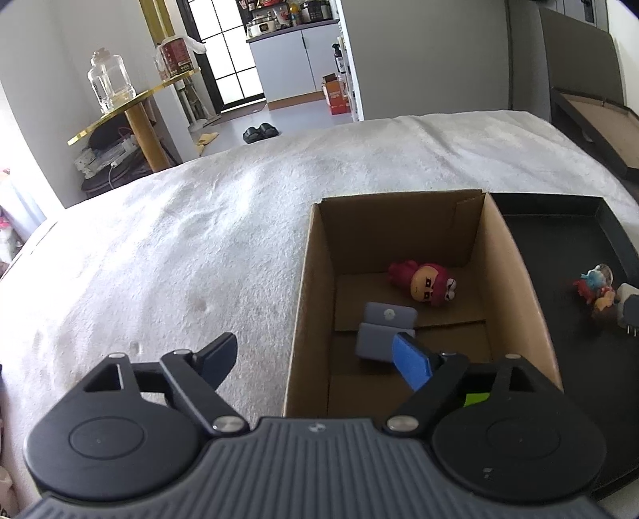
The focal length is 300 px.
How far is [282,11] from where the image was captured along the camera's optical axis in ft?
6.085

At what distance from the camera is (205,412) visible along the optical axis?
2.45 inches

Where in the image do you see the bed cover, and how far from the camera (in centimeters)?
(179, 248), 40.6 centimeters

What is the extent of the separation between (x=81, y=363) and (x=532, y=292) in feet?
1.556

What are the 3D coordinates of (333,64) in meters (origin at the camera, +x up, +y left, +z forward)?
(1.655, -0.153, 2.034)

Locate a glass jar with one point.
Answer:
[108, 82]

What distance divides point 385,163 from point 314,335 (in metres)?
0.368

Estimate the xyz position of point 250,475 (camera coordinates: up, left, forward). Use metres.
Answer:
(-0.038, 0.012, 0.043)

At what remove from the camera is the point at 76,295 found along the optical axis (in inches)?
15.70

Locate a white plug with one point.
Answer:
(631, 312)

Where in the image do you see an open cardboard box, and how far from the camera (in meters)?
(308, 279), 0.184 meters

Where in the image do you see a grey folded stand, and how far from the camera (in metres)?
(385,331), 0.196 metres

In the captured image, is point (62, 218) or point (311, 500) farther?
point (62, 218)

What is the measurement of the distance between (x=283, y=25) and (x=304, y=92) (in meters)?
0.658

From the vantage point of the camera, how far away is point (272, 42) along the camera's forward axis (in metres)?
1.900

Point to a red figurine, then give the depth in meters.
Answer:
(425,282), 0.223 meters

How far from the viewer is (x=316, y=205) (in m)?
0.232

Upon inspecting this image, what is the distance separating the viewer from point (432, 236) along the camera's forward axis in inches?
9.40

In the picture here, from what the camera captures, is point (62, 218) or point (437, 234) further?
point (62, 218)

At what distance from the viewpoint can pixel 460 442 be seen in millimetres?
49

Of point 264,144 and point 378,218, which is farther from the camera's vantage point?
point 264,144

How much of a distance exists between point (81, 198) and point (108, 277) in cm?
118.2

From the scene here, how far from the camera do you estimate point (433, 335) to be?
223mm
